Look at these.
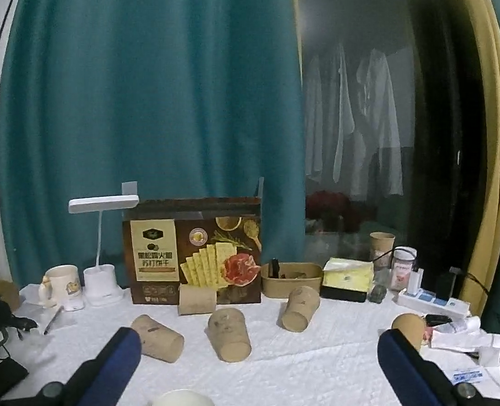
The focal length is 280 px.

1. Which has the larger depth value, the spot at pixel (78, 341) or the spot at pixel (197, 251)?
spot at pixel (197, 251)
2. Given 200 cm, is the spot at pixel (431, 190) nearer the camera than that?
yes
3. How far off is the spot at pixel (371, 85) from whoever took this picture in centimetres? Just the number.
127.5
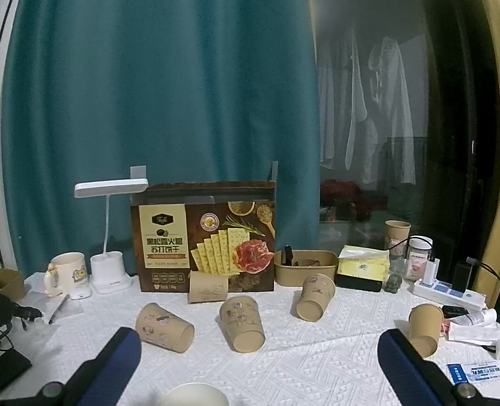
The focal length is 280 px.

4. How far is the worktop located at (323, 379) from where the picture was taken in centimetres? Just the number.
34.3
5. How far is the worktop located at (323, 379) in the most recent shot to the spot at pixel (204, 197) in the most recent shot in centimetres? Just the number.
42.9
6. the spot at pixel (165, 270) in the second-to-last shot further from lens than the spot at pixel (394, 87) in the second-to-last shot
no
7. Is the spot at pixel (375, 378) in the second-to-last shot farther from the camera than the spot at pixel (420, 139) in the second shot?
no
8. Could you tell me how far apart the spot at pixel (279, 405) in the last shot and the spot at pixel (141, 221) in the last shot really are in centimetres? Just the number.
47.8
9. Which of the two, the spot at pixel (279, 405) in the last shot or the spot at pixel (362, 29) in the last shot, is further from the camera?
spot at pixel (362, 29) in the last shot
